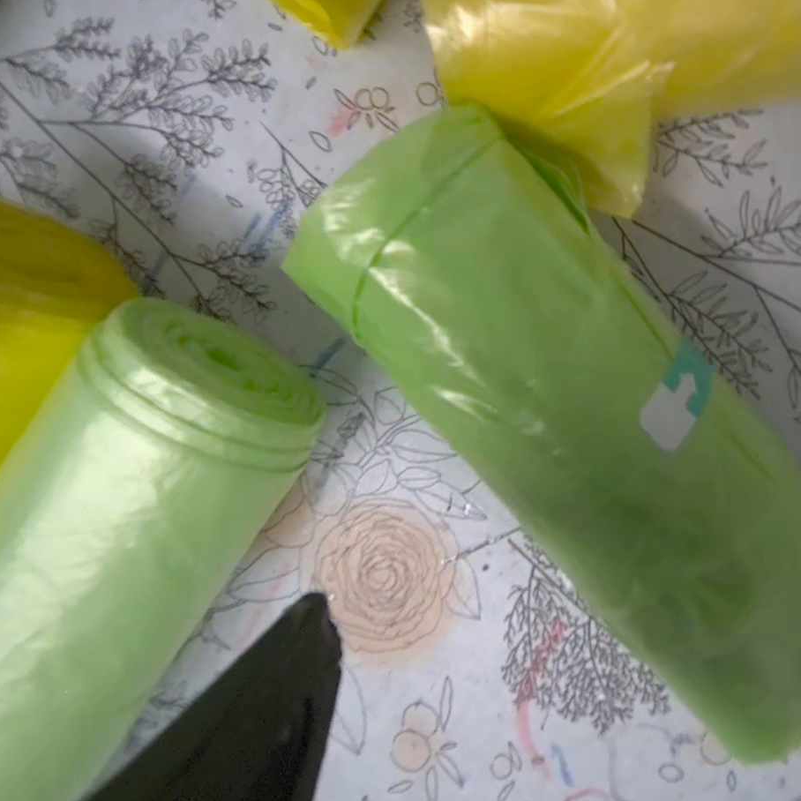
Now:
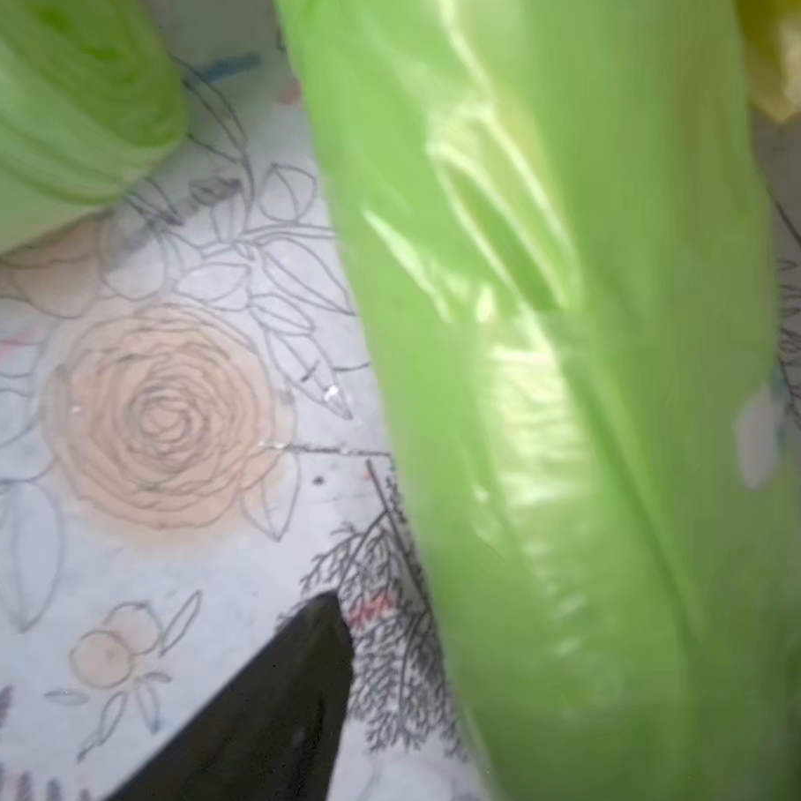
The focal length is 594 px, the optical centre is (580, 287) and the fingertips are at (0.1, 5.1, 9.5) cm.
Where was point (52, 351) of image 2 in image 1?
[305, 568]
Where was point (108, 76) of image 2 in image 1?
[282, 398]
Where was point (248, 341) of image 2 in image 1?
[407, 503]
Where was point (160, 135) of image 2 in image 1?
[316, 412]
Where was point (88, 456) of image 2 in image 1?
[349, 622]
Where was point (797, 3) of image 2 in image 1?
[599, 156]
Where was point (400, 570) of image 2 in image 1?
[561, 600]
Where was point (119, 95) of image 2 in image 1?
[291, 404]
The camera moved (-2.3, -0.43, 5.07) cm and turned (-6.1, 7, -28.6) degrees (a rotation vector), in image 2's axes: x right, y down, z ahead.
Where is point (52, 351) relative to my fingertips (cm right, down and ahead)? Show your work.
In image 1: (305, 568)
Lens distortion: small, but non-square pixels can throw off triangulation
Estimated depth: about 9.9 cm
Right of the camera = (x - centre x) * depth / focal length = (52 - 580) * 9.9 / 594 = -8.8 cm
Down from the camera = (y - centre y) * depth / focal length = (351 - 287) * 9.9 / 594 = 1.1 cm
Offset = (right, down, depth) - fingertips = (-8.8, 1.1, 9.9) - (0.1, 5.1, 9.5) = (-8.9, -4.0, 0.4) cm
Would the fingertips close on that exact spot? no
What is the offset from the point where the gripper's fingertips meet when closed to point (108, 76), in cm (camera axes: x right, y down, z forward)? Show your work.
In image 1: (282, 398)
Lens distortion: small, but non-square pixels can throw off triangulation
Estimated depth: about 7.5 cm
Right of the camera: about -6.0 cm
Down from the camera: about -2.5 cm
Offset = (right, down, depth) - fingertips = (-6.0, -2.5, 7.5) - (0.1, 5.1, 9.5) = (-6.1, -7.6, -2.0) cm
Would the fingertips close on that exact spot? no
